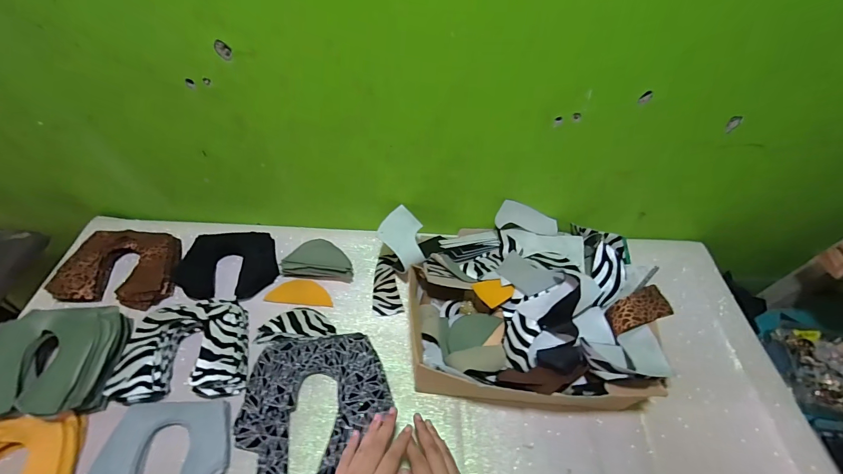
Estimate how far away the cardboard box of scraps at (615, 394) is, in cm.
53.5
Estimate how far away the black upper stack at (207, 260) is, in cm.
62.9
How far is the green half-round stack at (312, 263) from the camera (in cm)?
63.6
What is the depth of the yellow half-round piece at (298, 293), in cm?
62.3
